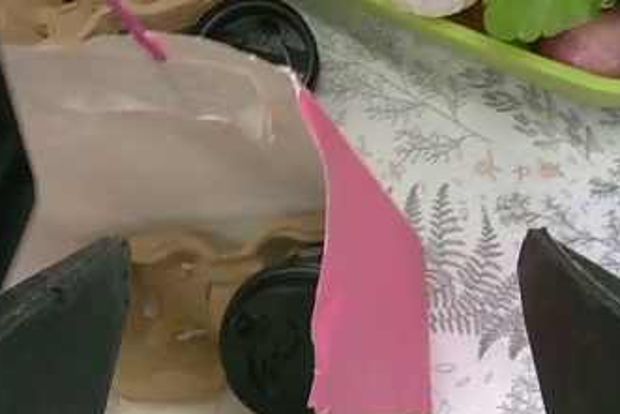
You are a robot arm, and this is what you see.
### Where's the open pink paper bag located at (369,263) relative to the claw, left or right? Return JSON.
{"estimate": "right"}

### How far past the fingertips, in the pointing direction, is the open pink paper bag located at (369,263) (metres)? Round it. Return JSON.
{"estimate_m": 0.07}

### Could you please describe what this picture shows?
Between two dark gripper jaws, an open pink bag-like item with a pale inside lies near round black lids and brown molded carriers on a white surface printed with leaves, with part of a green container at the top right.

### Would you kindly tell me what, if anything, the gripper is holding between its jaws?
Nothing appears to be gripped

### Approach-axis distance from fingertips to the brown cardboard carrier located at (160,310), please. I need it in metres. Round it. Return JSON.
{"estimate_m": 0.13}

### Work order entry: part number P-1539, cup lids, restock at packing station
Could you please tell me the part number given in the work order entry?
P-1539

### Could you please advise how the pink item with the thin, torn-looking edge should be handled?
Gently, to avoid tearing it

